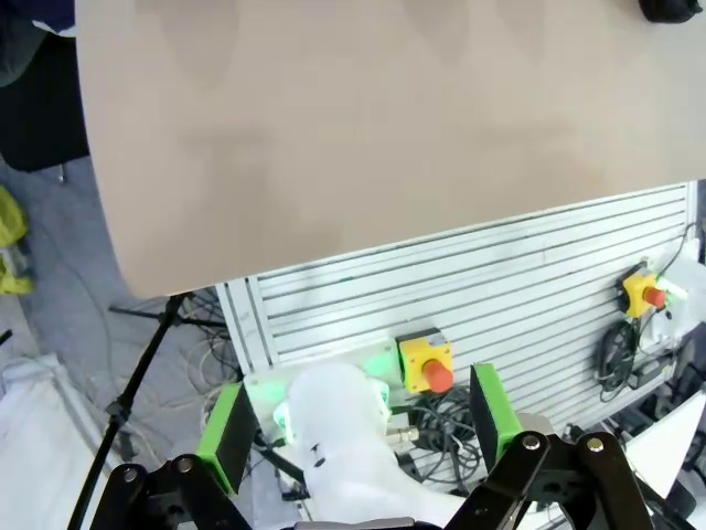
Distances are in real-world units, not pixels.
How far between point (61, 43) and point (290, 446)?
999 millimetres

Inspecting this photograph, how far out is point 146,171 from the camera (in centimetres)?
35.2

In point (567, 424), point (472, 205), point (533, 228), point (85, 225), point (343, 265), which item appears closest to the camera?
point (472, 205)

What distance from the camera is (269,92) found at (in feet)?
1.172

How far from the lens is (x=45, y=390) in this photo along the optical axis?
120.3 centimetres

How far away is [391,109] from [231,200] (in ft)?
0.612

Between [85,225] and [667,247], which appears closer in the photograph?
[667,247]

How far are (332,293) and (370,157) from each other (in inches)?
9.59

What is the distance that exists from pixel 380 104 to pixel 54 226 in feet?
4.320

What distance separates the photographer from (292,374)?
60.0cm

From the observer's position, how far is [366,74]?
0.371 m

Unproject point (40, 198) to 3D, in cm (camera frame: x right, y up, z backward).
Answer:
(-111.3, 26.1, -108.2)

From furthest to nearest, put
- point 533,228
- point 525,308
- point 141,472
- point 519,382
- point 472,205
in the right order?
point 519,382
point 525,308
point 533,228
point 472,205
point 141,472

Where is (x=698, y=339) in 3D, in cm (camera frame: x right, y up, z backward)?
(244.4, -47.9, -206.7)

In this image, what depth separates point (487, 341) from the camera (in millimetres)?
674

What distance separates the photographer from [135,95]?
1.071ft

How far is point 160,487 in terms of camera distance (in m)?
0.096

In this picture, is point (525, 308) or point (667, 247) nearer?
point (525, 308)

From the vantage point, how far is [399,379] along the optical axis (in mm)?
636

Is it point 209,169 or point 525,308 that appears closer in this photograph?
point 209,169

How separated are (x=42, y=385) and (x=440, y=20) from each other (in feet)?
5.717

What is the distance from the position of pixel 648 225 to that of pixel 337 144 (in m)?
0.712

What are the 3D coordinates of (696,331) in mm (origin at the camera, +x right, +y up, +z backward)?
(2355, -411, -2022)
